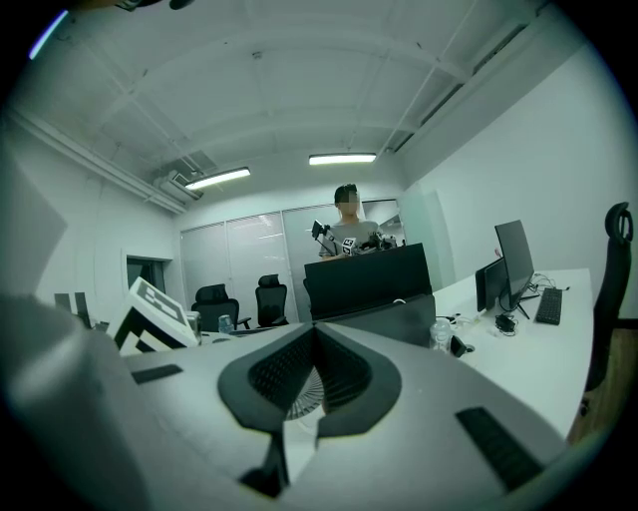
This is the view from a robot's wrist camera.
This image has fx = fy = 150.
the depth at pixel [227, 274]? 266 cm
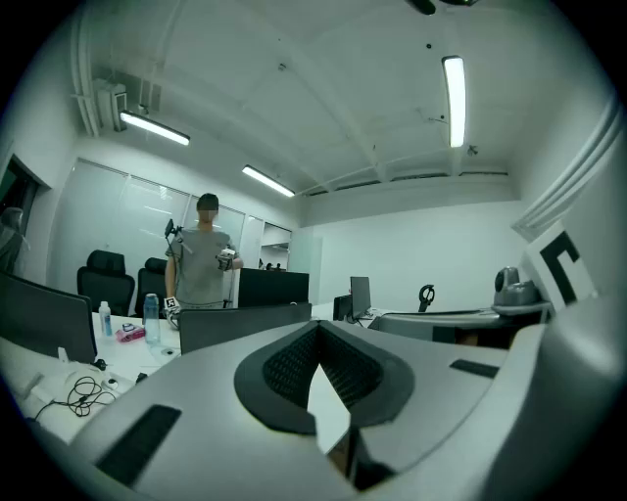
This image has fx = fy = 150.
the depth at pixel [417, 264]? 225 cm
